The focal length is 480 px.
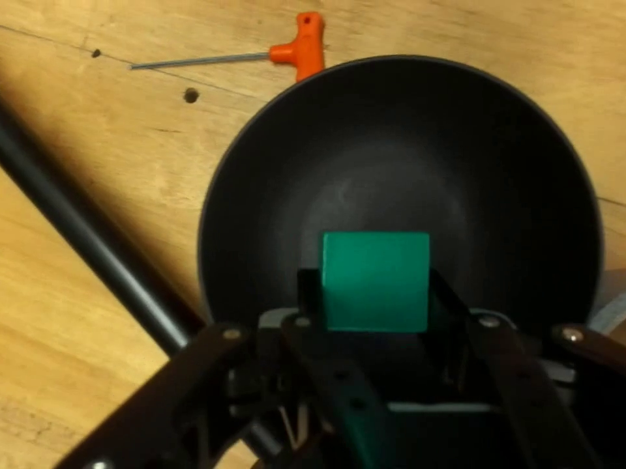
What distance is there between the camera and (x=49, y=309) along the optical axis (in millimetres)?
299

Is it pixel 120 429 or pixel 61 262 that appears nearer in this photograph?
pixel 120 429

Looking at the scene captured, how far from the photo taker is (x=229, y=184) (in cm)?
22.8

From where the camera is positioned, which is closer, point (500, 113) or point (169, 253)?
point (500, 113)

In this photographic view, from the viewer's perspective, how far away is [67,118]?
0.299 metres

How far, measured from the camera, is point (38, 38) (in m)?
0.300

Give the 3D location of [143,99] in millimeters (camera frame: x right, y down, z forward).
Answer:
(-106, -84, 293)

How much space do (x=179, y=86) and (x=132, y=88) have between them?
0.032 metres

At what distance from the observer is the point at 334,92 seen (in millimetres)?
222

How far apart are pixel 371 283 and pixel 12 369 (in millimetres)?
279

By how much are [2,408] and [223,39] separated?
28.0cm

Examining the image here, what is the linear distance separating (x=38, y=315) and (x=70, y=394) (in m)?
0.055

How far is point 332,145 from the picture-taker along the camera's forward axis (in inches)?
10.22

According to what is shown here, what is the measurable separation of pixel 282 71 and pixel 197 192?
0.088m

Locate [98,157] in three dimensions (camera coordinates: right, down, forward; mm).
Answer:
(-137, -49, 297)

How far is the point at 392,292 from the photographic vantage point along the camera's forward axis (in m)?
0.145

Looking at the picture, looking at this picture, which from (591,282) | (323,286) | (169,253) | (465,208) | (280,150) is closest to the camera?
(323,286)

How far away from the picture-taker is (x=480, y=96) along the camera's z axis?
0.681 ft

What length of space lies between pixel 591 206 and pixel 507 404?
0.131 metres

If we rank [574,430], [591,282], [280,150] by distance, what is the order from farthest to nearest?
[280,150] → [591,282] → [574,430]

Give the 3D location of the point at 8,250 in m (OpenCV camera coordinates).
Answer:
(-0.199, 0.010, 0.301)

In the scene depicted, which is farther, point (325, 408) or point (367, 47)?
point (367, 47)

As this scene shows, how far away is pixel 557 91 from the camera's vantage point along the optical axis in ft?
0.867
